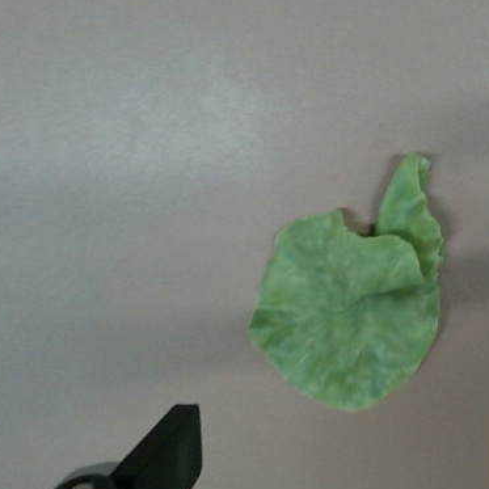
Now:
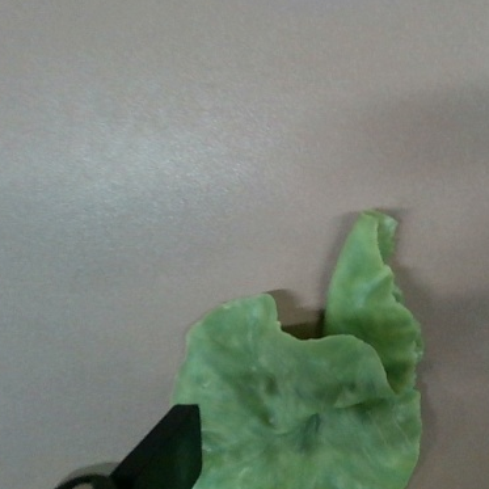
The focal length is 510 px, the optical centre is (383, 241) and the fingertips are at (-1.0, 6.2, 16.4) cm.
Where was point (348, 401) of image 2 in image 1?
[390, 286]
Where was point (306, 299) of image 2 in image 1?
[362, 215]
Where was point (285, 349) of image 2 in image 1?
[347, 247]
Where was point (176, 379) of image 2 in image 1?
[266, 269]
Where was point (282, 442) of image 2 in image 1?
[339, 318]
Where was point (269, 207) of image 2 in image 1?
[337, 150]
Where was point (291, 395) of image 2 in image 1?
[350, 281]
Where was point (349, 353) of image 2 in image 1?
[394, 249]
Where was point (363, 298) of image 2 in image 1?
[404, 214]
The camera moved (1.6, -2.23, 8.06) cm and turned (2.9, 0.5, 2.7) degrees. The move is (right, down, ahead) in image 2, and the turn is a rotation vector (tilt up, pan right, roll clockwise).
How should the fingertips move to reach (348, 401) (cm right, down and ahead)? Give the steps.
Match in image 1: (390, 286)
Lens distortion: small
Corrected for the turn = (390, 286) rotated by (-2.9, -0.5, -2.7) degrees = (388, 312)
Disparity in y = 312 - 401 = -89 px
Pixels from centre = 312 - 241 = 71 px
Depth = (focal length * move down - pixels from centre * move ahead) / disparity = (510 * (-2.23) - 71 * 8.06) / (-89) = (-1137.3 - 572.26) / (-89) = -1709.56 / (-89) = 19.2 cm
Right of the camera = (x - centre x) * depth / focal length = (348 - 383) * 19.2 / 510 = -1.3 cm
Down from the camera = (y - centre y) * depth / focal length = (401 - 241) * 19.2 / 510 = 6.0 cm
Offset = (right, down, depth) - fingertips = (-1.3, 6.0, 19.2) - (-1.0, 6.2, 16.4) = (-0.3, -0.2, 2.8) cm
Between the fingers? no
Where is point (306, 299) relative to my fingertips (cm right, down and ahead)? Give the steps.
Match in image 1: (362, 215)
Lens distortion: small
Corrected for the turn = (362, 215) rotated by (-2.9, -0.5, -2.7) degrees = (357, 242)
Disparity in y = 242 - 299 = -57 px
Pixels from centre = 242 - 241 = 1 px
Depth = (focal length * move down - pixels from centre * move ahead) / disparity = (510 * (-2.23) - 1 * 8.06) / (-57) = (-1137.3 - 8.06) / (-57) = -1145.36 / (-57) = 20.1 cm
Right of the camera = (x - centre x) * depth / focal length = (306 - 383) * 20.1 / 510 = -3.0 cm
Down from the camera = (y - centre y) * depth / focal length = (299 - 241) * 20.1 / 510 = 2.3 cm
Offset = (right, down, depth) - fingertips = (-3.0, 2.3, 20.1) - (-1.0, 6.2, 16.4) = (-2.0, -3.9, 3.7) cm
Between the fingers? no
